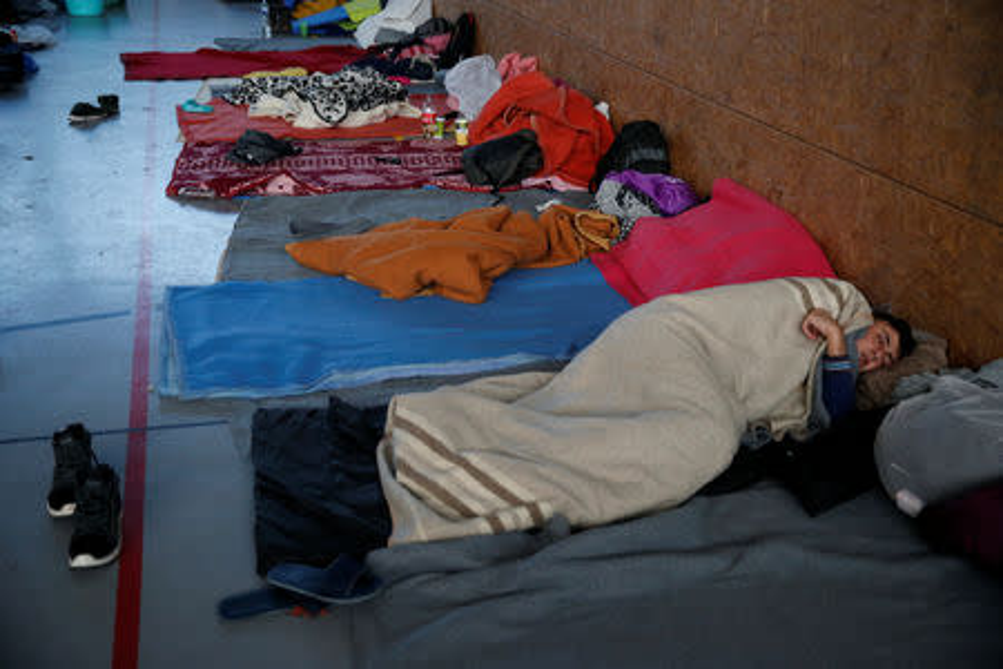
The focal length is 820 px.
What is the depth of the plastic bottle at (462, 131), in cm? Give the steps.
Edge pixels: (462, 116), (461, 146)
True size parallel to the image plane ≈ 16.6 cm
Size in pixels = √((462 - 461)² + (146 - 116)²) = 30 px
Depth = focal length × true size / size in pixels = 820 × 16.6 / 30 = 453.7 cm
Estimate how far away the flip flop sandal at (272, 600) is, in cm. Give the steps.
Edge pixels: (216, 612), (327, 605)
True size parallel to the image plane ≈ 22.3 cm
Size in pixels = √((327 - 216)² + (612 - 605)²) = 111 px
Depth = focal length × true size / size in pixels = 820 × 22.3 / 111 = 164.7 cm
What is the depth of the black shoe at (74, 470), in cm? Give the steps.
Edge pixels: (76, 422), (68, 517)
True size parallel to the image plane ≈ 22.0 cm
Size in pixels = √((76 - 68)² + (517 - 422)²) = 95 px
Depth = focal length × true size / size in pixels = 820 × 22.0 / 95 = 189.9 cm
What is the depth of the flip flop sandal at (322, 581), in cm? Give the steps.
Edge pixels: (270, 585), (372, 571)
True size parallel to the image plane ≈ 20.2 cm
Size in pixels = √((372 - 270)² + (585 - 571)²) = 103 px
Depth = focal length × true size / size in pixels = 820 × 20.2 / 103 = 160.8 cm
